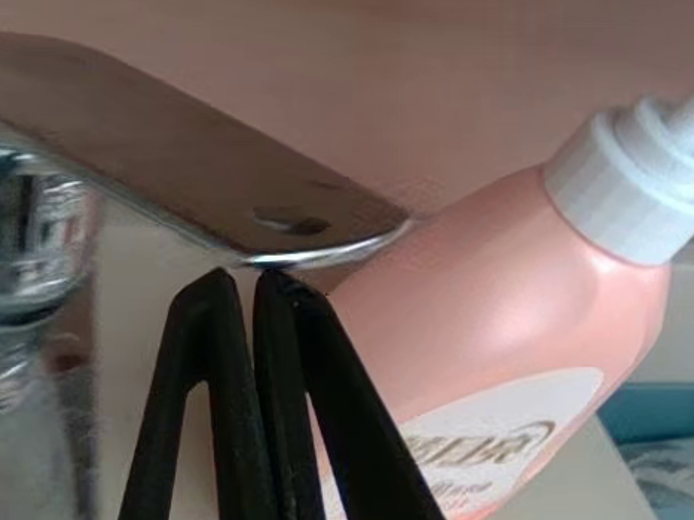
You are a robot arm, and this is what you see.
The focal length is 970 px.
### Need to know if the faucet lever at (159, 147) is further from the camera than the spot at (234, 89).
no

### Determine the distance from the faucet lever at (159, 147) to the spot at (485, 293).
4.3in

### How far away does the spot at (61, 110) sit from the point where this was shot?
5.8in

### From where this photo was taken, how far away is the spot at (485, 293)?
9.0in

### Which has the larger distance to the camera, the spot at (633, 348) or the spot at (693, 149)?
the spot at (633, 348)

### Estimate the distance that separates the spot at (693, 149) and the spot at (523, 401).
2.8in

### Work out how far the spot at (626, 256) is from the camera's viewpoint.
8.8in

